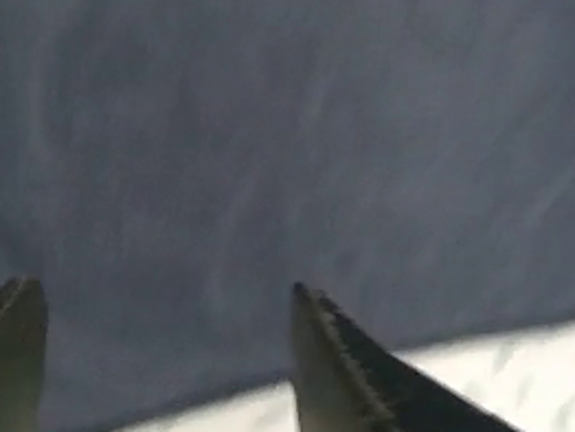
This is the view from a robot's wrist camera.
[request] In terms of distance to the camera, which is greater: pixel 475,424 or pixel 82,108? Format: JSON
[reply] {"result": "pixel 82,108"}
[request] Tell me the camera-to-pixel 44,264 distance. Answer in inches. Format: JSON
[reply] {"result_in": 10.3}
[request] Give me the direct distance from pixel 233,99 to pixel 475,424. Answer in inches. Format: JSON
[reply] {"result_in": 7.8}
